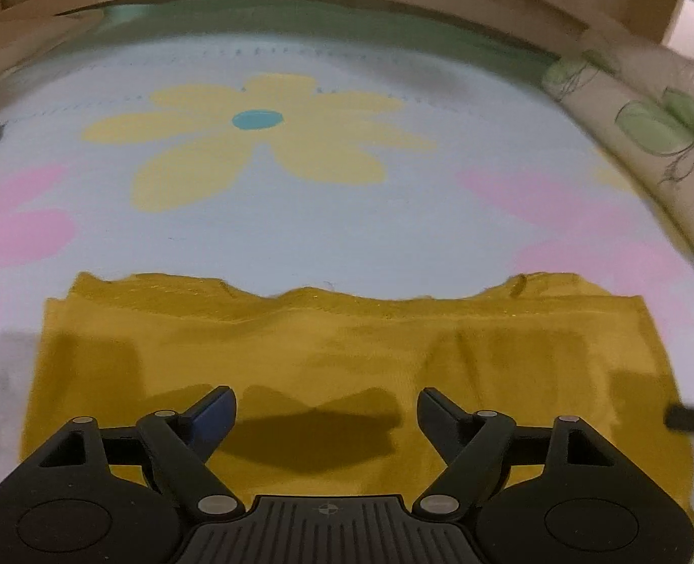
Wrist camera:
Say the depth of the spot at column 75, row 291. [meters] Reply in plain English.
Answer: It's about 0.169 m away.
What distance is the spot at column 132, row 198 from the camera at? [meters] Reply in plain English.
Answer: Its depth is about 0.230 m.
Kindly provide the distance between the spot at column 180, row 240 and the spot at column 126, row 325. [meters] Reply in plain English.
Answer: roughly 0.069 m
